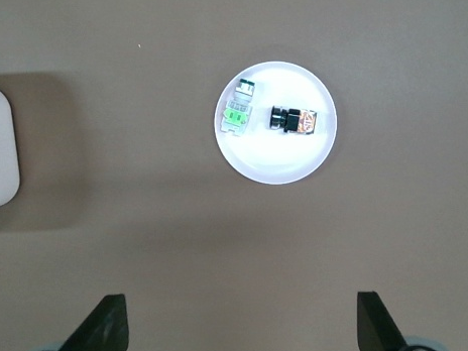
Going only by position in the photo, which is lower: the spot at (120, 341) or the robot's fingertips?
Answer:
the spot at (120, 341)
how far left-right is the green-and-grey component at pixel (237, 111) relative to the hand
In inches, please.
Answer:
1.2 inches to the left
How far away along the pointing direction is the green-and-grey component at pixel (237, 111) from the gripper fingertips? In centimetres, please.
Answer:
42.7 centimetres
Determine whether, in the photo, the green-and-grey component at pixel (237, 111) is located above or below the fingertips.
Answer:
above
